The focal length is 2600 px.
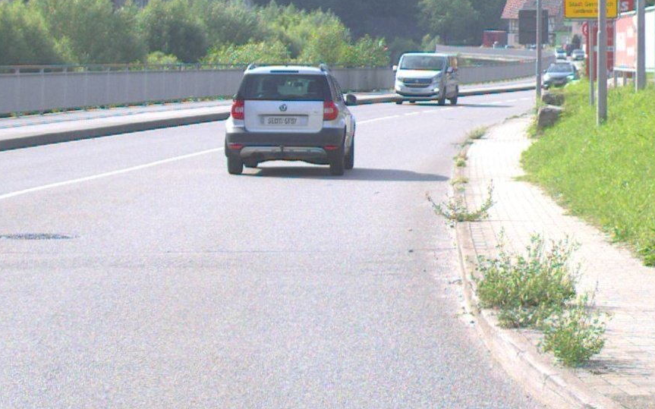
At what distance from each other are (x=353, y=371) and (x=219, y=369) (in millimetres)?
745

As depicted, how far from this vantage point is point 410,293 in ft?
60.1

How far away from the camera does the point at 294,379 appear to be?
13.3m

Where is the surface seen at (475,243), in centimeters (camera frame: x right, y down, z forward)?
(133, 35, 2334)

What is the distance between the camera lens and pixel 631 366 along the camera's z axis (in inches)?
490

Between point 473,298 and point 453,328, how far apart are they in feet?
7.31

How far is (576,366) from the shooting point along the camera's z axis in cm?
1226

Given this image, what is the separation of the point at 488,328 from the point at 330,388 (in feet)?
9.73

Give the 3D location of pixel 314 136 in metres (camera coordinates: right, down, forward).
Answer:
(-0.18, -0.99, 37.81)

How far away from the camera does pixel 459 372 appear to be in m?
13.5

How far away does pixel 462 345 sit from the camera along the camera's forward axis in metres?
14.7

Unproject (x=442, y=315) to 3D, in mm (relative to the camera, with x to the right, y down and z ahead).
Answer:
(745, 707, 16780)

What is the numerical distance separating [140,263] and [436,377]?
8.14 meters

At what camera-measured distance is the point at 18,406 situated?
1233 cm

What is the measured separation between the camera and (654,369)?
12479 mm

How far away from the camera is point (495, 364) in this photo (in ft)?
45.2

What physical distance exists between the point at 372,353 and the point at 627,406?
133 inches
